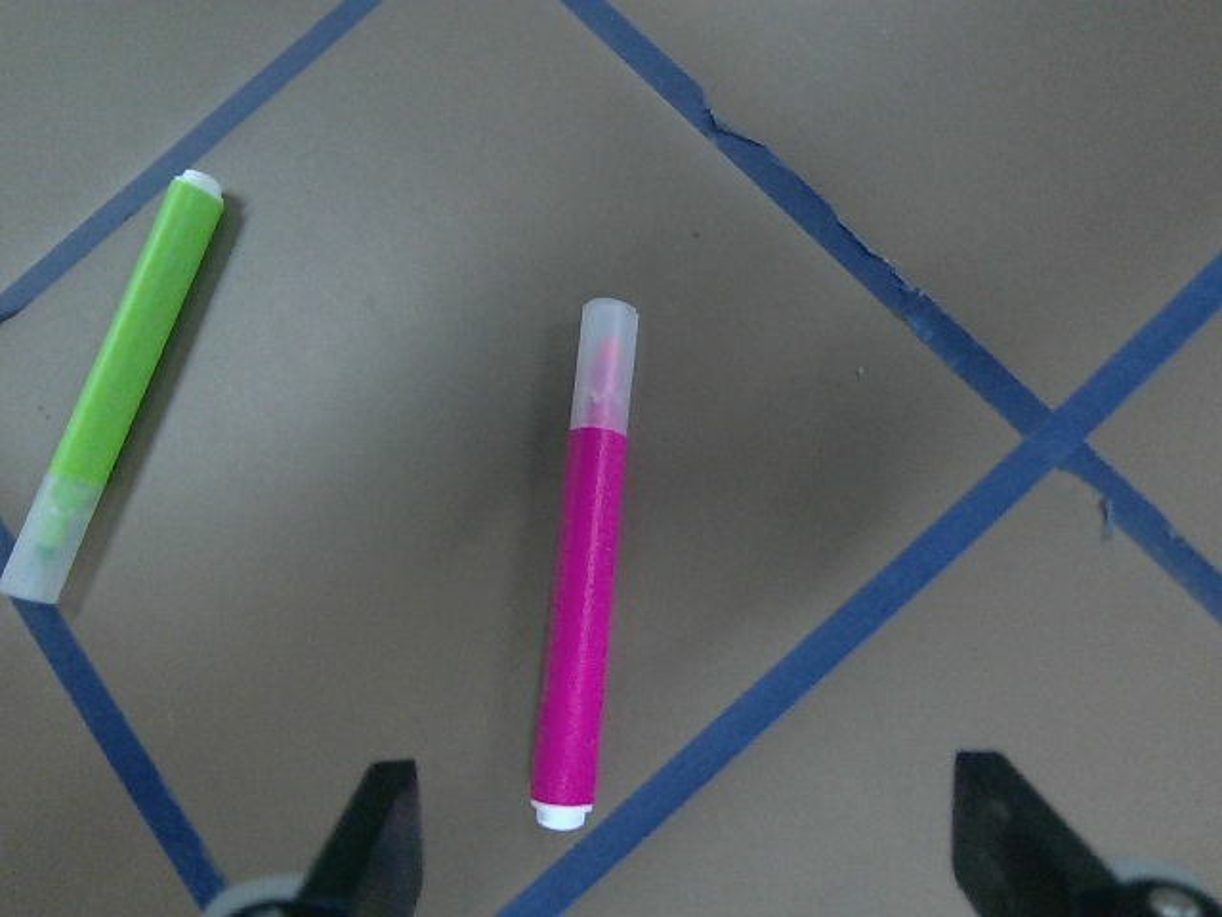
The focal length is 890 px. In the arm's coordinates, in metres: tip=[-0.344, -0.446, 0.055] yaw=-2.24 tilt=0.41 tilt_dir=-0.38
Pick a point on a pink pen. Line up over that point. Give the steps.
Pink pen: pixel (569, 715)
Spot straight below the gripper: (697, 760)
Error right in the image ≈ -0.029 m
Error up in the image ≈ 0.011 m
Image right, in the arm's axes = (cos(yaw), sin(yaw)) = (cos(-2.24), sin(-2.24)) = (-0.620, -0.784)
Image up, in the arm's axes = (-sin(yaw), cos(yaw)) = (0.784, -0.620)
Move = error right × image right + error up × image up = -0.029 × (-0.620, -0.784) + 0.011 × (0.784, -0.620) = (0.027, 0.016) m
New position = tip + move = (-0.344, -0.446) + (0.027, 0.016) = (-0.317, -0.430) m
Distance to move = √(0.027² + 0.016²) = 0.031 m
Already lined up (within 0.02 m)? 0.031 ≥ 0.02, so no
